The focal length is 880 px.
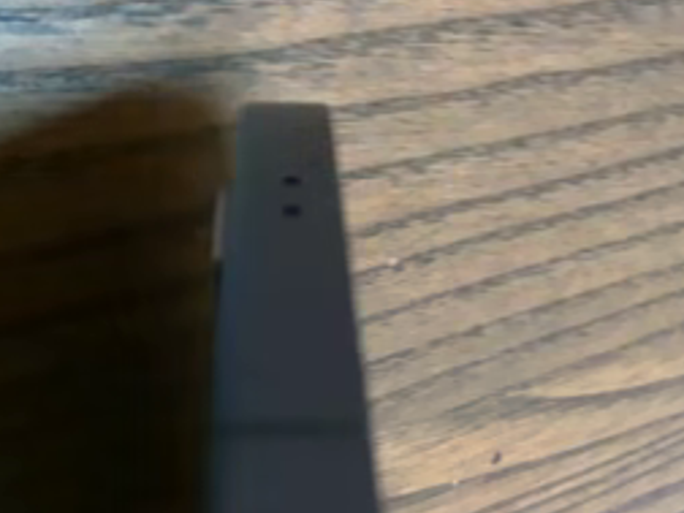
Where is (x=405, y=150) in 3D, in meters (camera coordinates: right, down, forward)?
(0.007, -0.012, 0.106)

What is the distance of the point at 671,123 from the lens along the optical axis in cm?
14.0

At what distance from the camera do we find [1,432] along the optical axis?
8.4cm

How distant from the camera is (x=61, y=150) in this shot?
7.8 cm

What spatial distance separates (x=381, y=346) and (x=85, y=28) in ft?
0.191

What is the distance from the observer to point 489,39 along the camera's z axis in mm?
108

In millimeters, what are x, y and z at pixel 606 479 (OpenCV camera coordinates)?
(53, 45, 178)

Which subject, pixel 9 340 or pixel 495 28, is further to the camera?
pixel 495 28

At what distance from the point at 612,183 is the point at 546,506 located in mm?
65

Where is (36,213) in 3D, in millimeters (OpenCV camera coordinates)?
(-28, -4, 78)

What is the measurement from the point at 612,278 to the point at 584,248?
1.2 centimetres

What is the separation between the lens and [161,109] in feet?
0.272

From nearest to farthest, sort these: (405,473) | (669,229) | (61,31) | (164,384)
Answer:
(61,31) < (164,384) < (405,473) < (669,229)

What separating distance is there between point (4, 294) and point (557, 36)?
75 mm

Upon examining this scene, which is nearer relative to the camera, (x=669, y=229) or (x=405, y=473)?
(x=405, y=473)

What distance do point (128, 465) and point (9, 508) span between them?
0.014 metres

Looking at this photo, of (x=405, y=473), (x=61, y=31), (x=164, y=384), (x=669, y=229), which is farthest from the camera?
(x=669, y=229)

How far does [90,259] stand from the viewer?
0.084 metres

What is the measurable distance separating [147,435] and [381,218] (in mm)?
38

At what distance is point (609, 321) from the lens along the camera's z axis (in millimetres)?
152

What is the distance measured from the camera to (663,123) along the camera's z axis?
0.455 ft

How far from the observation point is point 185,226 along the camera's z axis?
0.294 ft

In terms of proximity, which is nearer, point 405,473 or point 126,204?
point 126,204
